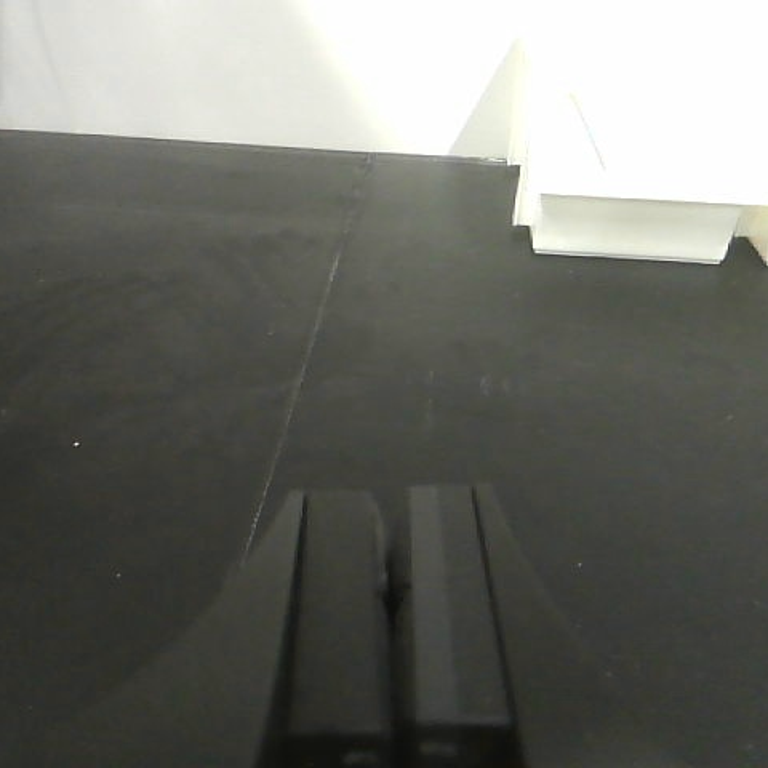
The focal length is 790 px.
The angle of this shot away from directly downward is 55 deg.
